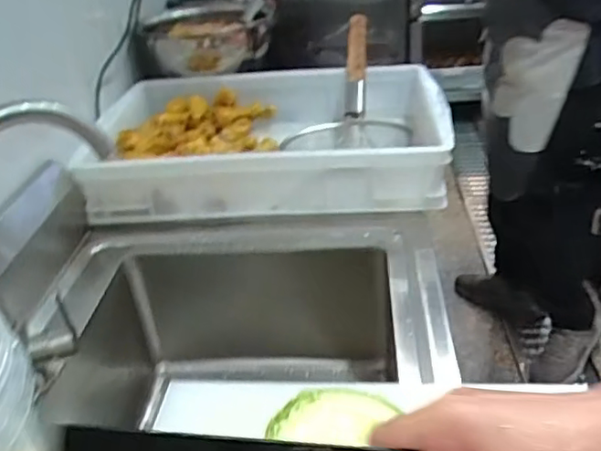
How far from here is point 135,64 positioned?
53.77 inches

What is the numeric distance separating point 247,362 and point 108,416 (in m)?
0.265

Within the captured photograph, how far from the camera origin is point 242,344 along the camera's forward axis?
1052 millimetres

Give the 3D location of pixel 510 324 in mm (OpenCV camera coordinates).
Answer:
(651, 308, 1898)

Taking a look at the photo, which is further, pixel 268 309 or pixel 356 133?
pixel 356 133

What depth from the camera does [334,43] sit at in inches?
87.64

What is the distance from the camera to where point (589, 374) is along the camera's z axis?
1.682 meters

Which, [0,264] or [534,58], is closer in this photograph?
[0,264]

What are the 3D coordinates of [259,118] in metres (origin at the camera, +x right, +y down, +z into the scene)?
(-0.092, -0.244, 1.386)

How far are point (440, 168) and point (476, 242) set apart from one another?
1.532 m

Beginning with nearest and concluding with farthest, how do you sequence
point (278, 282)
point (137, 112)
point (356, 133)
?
point (278, 282) < point (356, 133) < point (137, 112)

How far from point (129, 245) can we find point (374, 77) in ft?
2.087

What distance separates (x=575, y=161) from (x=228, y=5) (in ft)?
3.599

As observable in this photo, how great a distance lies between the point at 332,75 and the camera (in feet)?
4.234

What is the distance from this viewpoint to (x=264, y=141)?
1.151m

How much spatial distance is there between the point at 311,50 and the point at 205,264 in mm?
1422

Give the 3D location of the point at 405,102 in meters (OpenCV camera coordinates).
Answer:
(0.217, -0.255, 1.269)

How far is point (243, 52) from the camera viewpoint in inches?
54.34

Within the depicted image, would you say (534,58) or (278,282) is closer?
(278,282)

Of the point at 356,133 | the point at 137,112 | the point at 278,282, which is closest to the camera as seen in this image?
the point at 278,282

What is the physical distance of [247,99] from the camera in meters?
1.363

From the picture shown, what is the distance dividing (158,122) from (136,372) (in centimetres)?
47.4

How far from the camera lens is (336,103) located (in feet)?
4.259
